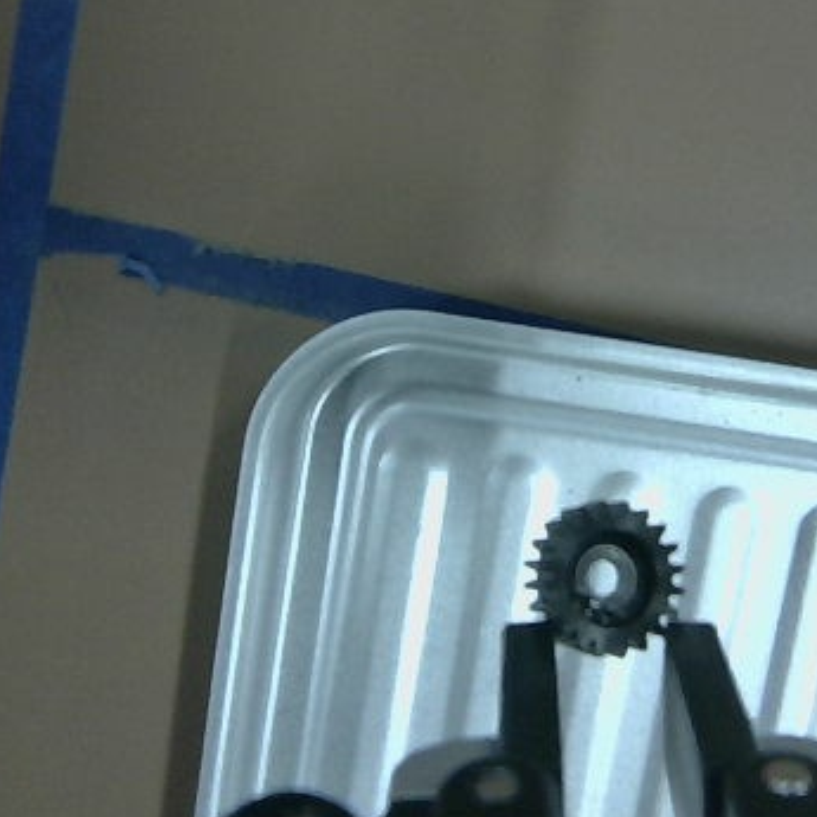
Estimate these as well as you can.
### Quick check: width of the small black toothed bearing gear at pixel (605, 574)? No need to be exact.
0.02 m

